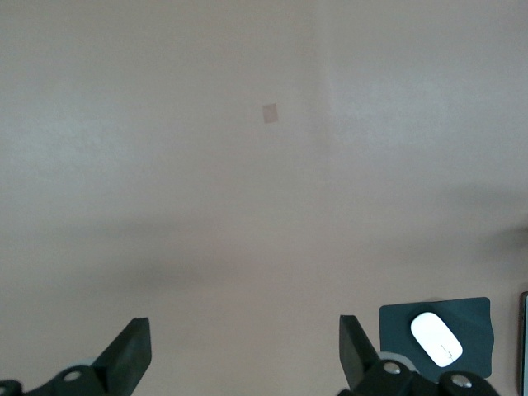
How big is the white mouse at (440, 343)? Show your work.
Physical size: about 10.8 cm
Opposite edges: (418, 316), (454, 361)
Apparent size = sqrt((454 - 418)^2 + (361 - 316)^2) = 58 px
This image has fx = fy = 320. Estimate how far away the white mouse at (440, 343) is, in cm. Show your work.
Distance from the camera = focal length * physical size / apparent size = 320 * 10.8 / 58 = 59.6 cm
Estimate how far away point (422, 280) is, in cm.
57.4
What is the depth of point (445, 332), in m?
0.568
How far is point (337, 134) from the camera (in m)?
0.541
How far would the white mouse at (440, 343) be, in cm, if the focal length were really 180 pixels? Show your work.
Distance from the camera = focal length * physical size / apparent size = 180 * 10.8 / 58 = 33.5 cm
